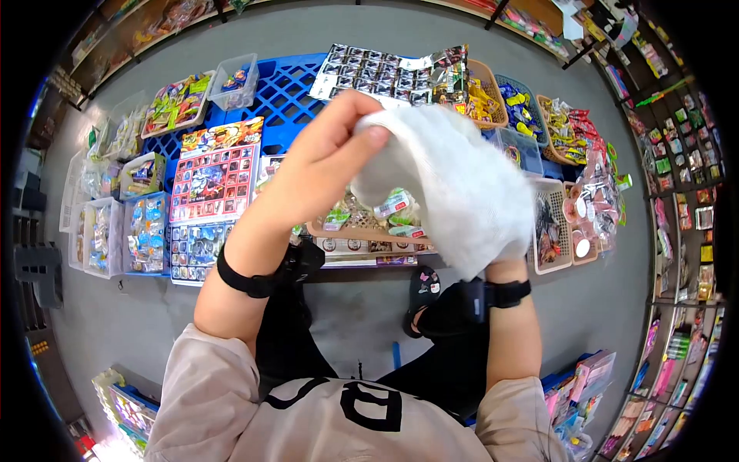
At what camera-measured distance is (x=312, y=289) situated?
0.778 m

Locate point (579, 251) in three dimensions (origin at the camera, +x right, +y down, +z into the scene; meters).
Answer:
(0.816, 0.047, 0.654)

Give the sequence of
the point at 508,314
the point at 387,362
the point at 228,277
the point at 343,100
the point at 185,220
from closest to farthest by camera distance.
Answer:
the point at 343,100 → the point at 228,277 → the point at 508,314 → the point at 185,220 → the point at 387,362

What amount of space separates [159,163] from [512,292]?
1042mm

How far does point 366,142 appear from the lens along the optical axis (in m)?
0.155

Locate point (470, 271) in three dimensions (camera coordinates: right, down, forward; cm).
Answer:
(10.2, 3.4, 22.6)

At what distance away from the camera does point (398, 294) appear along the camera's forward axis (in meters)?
0.802

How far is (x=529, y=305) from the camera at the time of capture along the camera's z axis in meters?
0.271

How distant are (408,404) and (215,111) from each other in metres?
0.990

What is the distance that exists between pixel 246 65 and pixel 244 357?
101.6 centimetres

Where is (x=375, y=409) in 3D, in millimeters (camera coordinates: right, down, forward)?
(5, 194, 219)

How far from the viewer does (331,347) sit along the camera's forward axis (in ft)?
2.520

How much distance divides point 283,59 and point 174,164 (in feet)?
1.860

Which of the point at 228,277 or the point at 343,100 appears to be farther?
the point at 228,277

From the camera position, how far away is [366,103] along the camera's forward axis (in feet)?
0.494

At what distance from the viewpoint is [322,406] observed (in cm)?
19.9

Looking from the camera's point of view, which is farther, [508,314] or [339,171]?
[508,314]

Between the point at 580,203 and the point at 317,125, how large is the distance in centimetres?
95.0

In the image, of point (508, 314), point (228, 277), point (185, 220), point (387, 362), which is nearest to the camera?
point (228, 277)

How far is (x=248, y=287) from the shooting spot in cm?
20.6

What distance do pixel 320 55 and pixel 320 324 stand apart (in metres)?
0.993

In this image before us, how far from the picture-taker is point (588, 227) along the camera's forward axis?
653 millimetres
